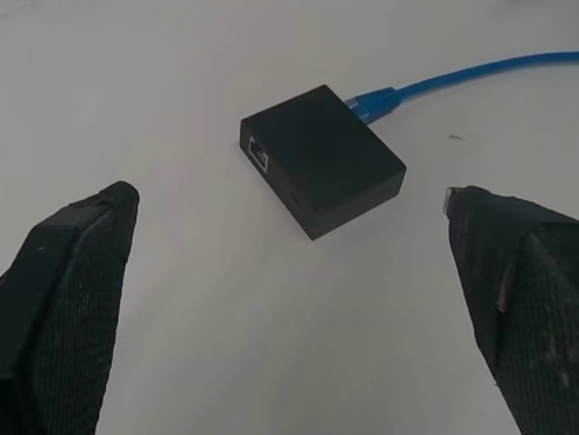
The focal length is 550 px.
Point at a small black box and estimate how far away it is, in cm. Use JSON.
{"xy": [323, 162], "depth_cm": 21.3}
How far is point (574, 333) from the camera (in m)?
0.064
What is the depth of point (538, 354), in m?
0.071
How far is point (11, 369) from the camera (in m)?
0.057
